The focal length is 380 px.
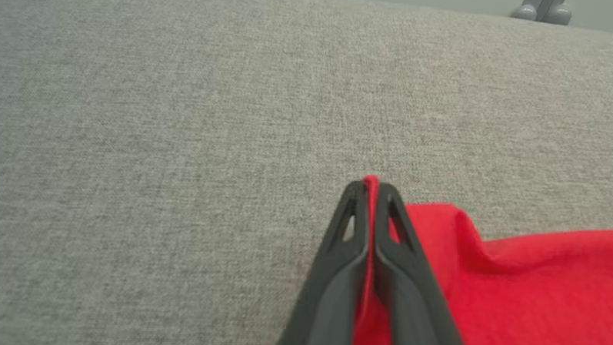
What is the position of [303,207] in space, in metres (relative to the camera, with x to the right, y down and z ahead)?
(-0.001, 0.012, 0.126)

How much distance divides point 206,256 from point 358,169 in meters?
0.06

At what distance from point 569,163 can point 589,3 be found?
0.54 m

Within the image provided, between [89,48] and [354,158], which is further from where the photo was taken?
[89,48]

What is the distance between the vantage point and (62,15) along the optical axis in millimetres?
193

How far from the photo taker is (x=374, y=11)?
21.4cm

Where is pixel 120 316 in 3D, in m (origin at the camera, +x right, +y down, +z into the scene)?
(-0.048, 0.038, 0.105)

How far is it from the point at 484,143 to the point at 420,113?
0.03 m

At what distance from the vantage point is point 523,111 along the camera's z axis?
161 mm

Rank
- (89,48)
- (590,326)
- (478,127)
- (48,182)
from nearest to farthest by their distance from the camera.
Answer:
(590,326), (48,182), (478,127), (89,48)

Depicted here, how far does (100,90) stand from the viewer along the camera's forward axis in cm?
15.9

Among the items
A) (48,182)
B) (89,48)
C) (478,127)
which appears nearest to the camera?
(48,182)

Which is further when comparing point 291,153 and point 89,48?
point 89,48

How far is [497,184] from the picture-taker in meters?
0.13

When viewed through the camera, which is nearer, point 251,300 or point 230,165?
point 251,300

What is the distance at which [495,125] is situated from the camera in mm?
154

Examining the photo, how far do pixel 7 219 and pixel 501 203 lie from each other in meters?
0.16

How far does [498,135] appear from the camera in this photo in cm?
15.1

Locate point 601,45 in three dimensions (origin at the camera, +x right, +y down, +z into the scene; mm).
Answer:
(181, -79, 208)

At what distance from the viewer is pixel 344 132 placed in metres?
0.15

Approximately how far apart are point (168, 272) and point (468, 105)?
0.14m

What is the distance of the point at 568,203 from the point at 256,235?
0.11 meters

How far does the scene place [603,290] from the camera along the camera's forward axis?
105 mm
